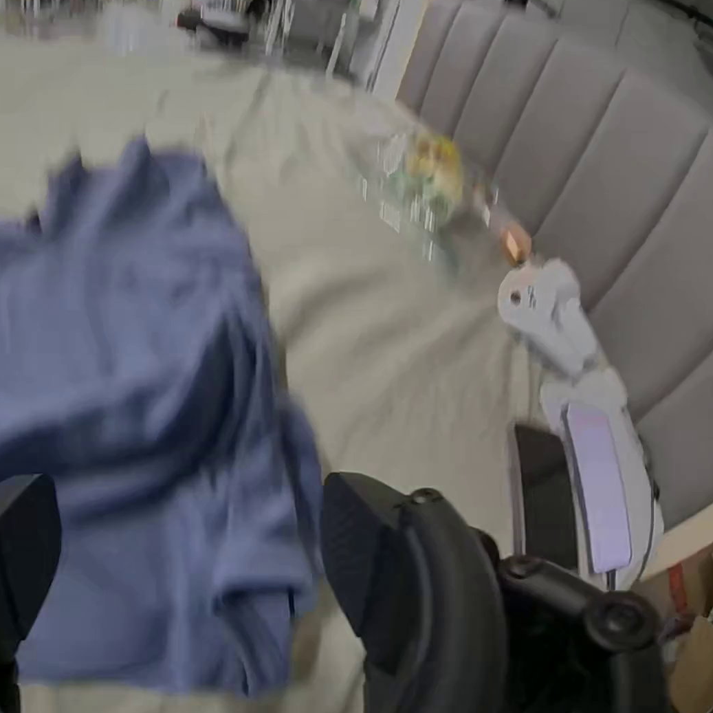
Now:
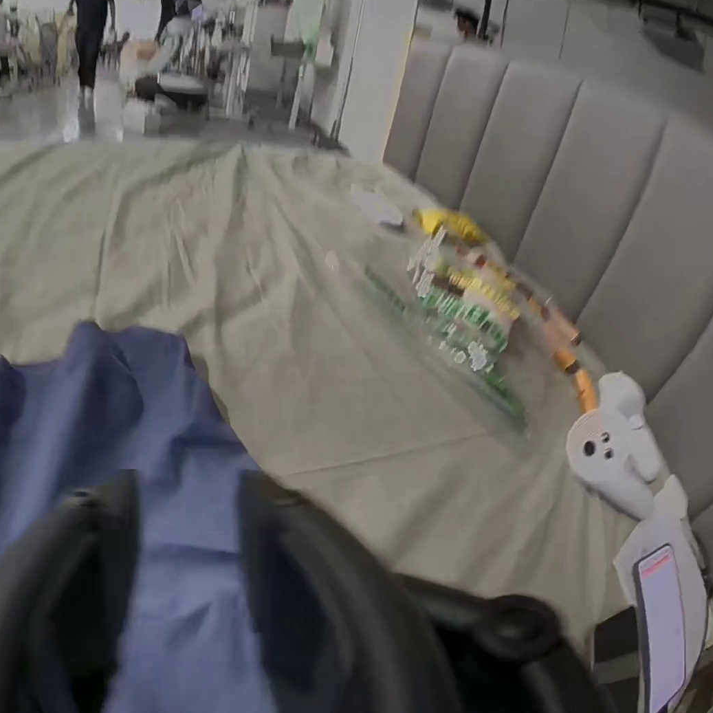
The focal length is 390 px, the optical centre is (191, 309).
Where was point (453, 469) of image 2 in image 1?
[388, 269]
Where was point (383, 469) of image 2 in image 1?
[332, 252]
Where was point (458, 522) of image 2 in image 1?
[387, 297]
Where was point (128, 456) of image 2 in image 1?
[158, 212]
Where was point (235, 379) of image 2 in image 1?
[234, 190]
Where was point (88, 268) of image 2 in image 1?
[136, 126]
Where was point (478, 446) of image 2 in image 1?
[413, 265]
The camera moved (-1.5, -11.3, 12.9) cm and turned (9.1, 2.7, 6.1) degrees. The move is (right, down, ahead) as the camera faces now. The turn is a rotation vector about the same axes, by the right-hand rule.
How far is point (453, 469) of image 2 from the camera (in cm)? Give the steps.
Match in image 1: (388, 269)
Lens distortion: too large to triangulate
Estimated depth ≈ 21.6 cm
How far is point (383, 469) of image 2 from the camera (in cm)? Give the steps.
Match in image 1: (332, 252)
Lens distortion: too large to triangulate
Estimated depth ≈ 21.9 cm
